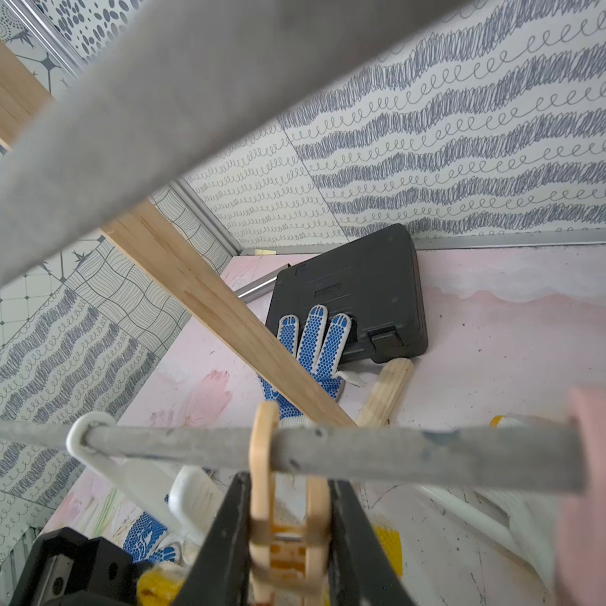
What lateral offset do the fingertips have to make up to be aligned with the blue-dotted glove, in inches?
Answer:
right by 1.8 inches
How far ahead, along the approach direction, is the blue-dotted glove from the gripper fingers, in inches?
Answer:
around 12.1 inches
